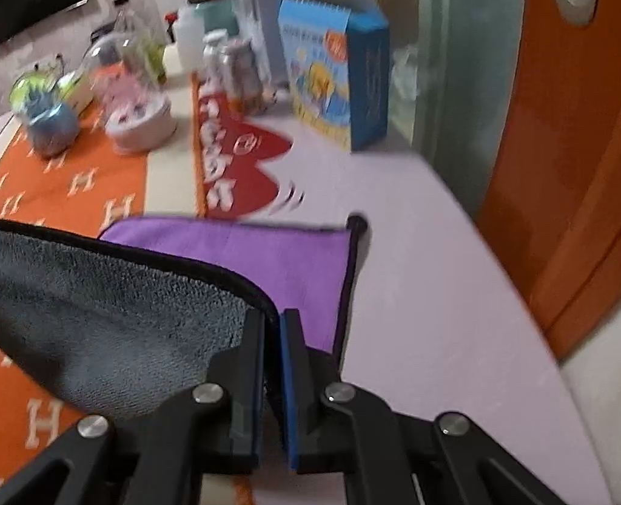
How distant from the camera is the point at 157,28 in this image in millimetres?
1707

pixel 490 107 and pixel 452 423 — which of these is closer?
pixel 452 423

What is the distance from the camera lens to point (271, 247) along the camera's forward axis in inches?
13.94

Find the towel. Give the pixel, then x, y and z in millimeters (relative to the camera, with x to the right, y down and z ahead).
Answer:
(245,254), at (-62, 2, 351)

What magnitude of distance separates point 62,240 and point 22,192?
0.48m

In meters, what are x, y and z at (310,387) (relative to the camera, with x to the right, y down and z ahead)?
(0.000, 0.032, 0.084)

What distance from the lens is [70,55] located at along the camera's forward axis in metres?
1.64

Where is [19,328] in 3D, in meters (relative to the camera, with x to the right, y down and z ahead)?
(-0.168, 0.049, 0.165)

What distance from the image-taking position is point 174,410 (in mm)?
71

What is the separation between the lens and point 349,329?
30.2 cm

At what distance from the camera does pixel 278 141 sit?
1.549 feet

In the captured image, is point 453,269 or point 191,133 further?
point 191,133

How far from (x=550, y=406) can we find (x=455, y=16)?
0.54 m

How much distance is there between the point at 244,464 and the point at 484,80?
53.6 cm

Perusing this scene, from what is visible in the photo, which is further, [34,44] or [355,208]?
[34,44]

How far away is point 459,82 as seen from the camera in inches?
20.59

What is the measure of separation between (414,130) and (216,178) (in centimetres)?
46.4

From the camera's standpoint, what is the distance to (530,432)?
228 mm
